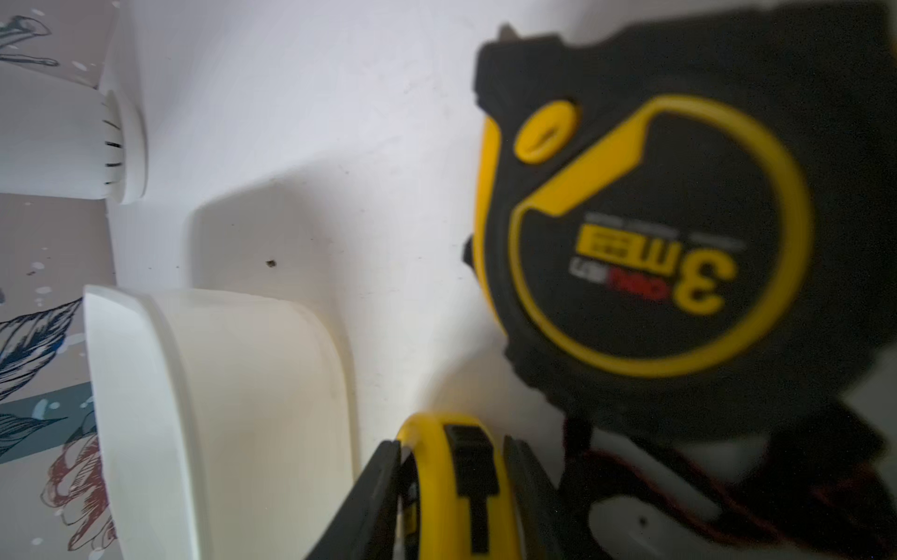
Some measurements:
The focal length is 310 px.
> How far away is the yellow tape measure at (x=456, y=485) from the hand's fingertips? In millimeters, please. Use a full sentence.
From the end effector fingertips to the yellow tape measure at (x=456, y=485) it is 14 millimeters.
